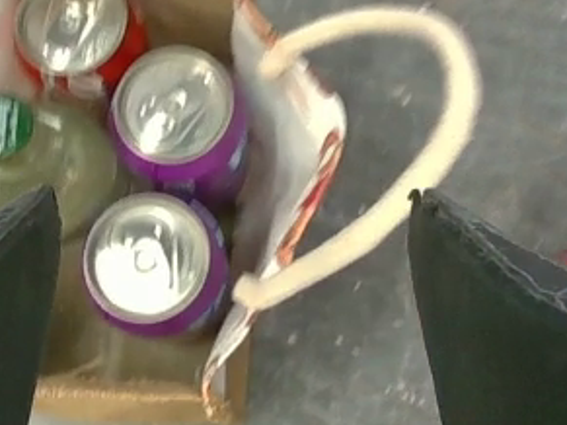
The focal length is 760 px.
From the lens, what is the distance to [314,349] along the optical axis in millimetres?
432

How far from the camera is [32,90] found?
386 mm

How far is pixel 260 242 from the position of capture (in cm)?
42.3

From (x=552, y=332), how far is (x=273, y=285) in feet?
0.62

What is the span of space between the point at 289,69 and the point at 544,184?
0.20m

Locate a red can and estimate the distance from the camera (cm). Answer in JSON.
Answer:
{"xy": [71, 28], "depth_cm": 34.6}

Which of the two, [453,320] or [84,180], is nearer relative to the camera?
[453,320]

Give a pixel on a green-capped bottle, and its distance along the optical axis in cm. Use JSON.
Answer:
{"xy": [14, 135], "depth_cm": 28.0}

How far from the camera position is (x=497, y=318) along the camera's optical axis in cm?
10.4

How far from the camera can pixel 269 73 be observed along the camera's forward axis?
331 mm

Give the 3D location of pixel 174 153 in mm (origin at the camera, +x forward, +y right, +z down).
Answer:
(338, -49, -27)

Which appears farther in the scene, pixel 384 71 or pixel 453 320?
pixel 384 71

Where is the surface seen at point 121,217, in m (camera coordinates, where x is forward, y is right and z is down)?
(0.335, -0.072, 0.002)

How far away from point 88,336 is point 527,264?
35.7 centimetres

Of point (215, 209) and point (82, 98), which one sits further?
point (215, 209)

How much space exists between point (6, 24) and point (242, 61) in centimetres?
11.6

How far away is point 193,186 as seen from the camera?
358 mm

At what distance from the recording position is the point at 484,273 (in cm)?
10.8

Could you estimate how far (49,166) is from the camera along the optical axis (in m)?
0.31
